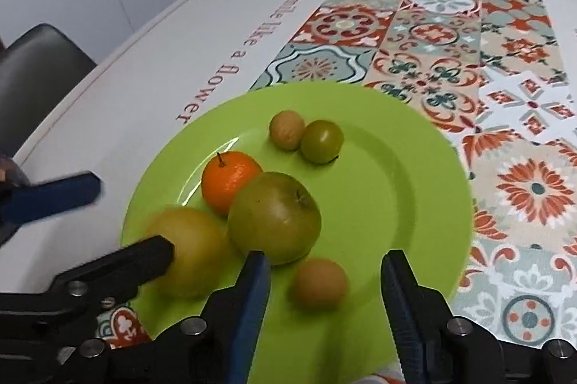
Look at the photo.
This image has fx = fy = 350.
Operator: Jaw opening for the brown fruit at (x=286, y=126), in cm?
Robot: 2.5
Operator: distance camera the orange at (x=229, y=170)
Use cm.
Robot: 20.2
